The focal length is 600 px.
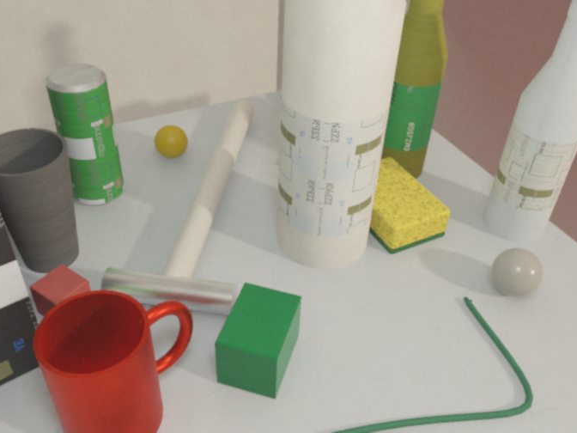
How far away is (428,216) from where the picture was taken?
1.855 ft

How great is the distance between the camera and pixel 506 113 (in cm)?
217.8

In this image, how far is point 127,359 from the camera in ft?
1.164

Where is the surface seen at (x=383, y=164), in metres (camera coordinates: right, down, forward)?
(0.099, -0.054, 0.629)

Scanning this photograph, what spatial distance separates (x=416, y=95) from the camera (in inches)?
23.46

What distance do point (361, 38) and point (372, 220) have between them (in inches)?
8.42

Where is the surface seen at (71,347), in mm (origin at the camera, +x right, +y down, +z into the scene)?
(-148, 89, 410)

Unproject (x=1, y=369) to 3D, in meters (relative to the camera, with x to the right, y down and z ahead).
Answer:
(-0.209, 0.111, 0.436)

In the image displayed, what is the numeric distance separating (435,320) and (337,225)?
0.115 metres

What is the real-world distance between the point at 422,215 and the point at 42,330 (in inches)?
13.66

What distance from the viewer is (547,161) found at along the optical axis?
531 mm

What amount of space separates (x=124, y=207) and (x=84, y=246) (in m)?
0.064

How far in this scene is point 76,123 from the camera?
544 millimetres

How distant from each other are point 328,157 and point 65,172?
214 millimetres

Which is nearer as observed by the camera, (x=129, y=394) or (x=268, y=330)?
(x=129, y=394)

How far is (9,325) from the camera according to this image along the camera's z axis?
419 millimetres

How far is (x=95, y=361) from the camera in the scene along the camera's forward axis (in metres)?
0.434

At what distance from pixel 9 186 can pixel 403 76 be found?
367mm

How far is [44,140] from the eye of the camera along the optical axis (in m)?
0.510
